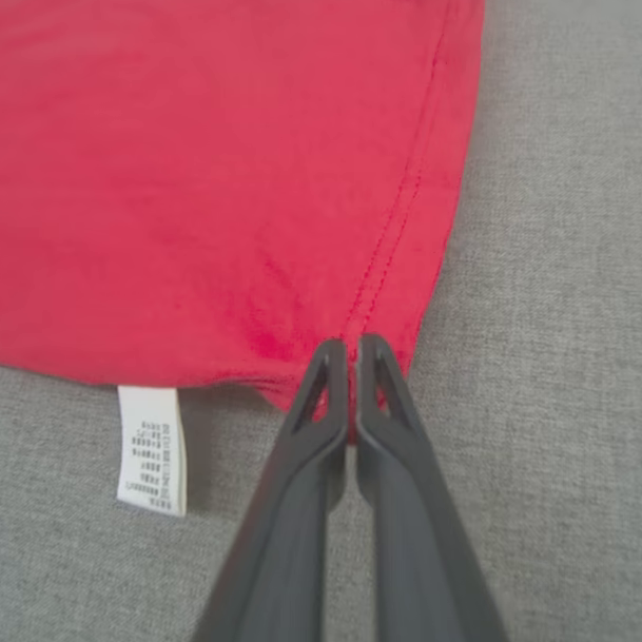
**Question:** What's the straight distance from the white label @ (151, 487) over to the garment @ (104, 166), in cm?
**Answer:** 12.8 centimetres.

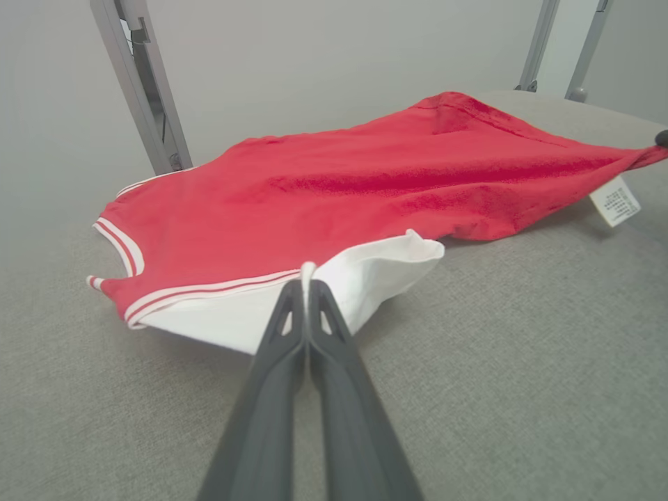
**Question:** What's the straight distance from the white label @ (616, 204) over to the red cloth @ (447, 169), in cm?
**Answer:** 12.0 centimetres.

